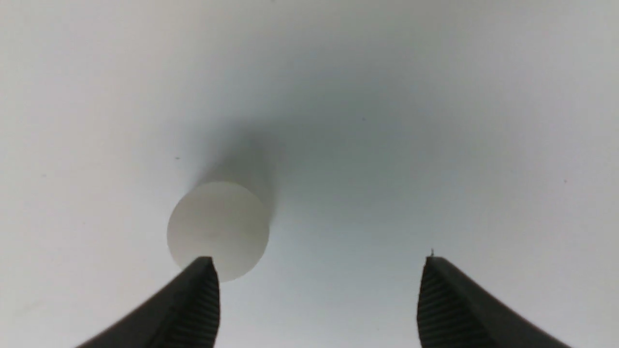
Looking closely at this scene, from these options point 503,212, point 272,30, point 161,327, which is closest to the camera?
point 161,327

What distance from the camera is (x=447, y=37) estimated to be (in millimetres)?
184

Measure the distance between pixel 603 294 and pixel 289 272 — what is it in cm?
15.2

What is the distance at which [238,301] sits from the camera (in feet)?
0.663

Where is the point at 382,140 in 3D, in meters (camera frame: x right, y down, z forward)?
(0.031, -0.017, 0.191)

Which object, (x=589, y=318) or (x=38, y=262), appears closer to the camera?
(x=38, y=262)

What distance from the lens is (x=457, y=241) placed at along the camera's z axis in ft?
0.663

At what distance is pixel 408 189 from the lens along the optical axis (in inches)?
7.72

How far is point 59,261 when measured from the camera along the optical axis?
7.63 inches

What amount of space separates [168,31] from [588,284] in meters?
0.223

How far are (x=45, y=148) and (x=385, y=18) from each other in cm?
15.2

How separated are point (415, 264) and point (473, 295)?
0.368ft

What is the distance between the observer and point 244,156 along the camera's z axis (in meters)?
0.189

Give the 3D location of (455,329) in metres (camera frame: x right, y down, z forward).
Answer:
(0.031, 0.033, 0.095)

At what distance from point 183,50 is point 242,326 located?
126 mm

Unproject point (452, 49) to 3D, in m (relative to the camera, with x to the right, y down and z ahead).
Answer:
(0.059, -0.055, 0.185)

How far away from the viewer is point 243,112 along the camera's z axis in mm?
185

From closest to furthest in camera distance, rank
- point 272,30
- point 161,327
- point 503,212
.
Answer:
point 161,327 < point 272,30 < point 503,212

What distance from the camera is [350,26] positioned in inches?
7.11

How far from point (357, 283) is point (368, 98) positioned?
0.280ft

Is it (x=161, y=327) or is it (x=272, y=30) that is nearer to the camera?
(x=161, y=327)

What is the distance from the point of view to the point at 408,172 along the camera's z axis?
0.638ft
